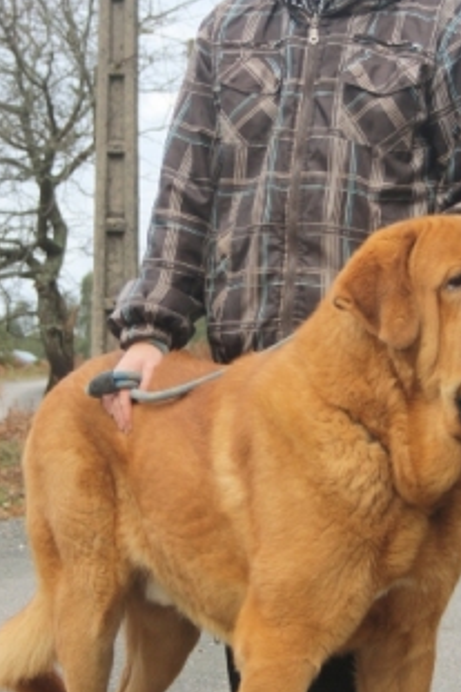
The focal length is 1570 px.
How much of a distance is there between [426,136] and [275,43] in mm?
501

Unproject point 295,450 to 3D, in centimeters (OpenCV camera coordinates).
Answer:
(15, 25, 373)

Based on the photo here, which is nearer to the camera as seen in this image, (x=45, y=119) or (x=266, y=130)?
(x=266, y=130)

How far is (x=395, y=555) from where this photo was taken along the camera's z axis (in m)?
3.64

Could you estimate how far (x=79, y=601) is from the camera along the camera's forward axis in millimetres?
4404

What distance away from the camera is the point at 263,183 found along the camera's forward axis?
433 cm

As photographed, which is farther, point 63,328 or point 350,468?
point 63,328

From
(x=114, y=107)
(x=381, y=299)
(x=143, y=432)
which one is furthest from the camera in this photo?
(x=114, y=107)

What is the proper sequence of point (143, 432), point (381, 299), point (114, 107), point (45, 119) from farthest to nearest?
point (45, 119) > point (114, 107) > point (143, 432) > point (381, 299)

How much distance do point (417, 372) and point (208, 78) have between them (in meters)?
1.30

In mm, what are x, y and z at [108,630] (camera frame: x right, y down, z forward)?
(-344, 801, 4408)

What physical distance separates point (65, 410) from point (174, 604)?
2.15 ft

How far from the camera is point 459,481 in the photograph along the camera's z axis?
370cm

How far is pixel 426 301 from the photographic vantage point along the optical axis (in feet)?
11.8

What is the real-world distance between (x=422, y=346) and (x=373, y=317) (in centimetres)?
13

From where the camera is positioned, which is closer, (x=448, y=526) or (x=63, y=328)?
(x=448, y=526)

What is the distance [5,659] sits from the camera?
15.2 ft

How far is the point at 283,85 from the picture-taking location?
4322 mm

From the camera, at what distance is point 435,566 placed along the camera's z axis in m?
3.73

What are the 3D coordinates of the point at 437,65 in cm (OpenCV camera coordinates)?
(55, -75, 418)

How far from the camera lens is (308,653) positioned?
11.8 feet

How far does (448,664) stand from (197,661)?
3.90 feet

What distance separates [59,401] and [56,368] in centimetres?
2174
